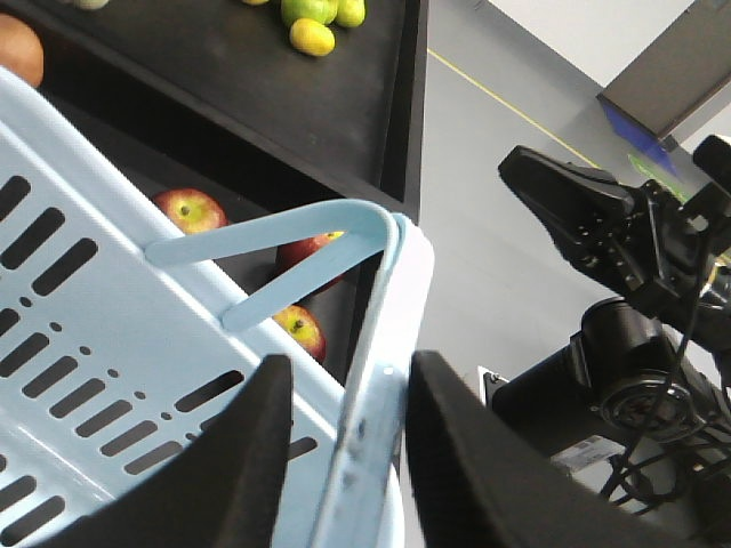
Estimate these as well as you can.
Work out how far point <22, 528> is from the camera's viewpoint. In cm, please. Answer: Maybe 29.5cm.
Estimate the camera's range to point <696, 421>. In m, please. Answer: 0.431m or so.
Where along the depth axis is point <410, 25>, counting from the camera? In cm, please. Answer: Its depth is about 119.1cm.
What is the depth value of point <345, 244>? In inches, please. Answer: The camera is 7.1in from point <345, 244>.
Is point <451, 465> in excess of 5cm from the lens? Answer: yes
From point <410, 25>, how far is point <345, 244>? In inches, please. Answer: I'd say 44.0in.
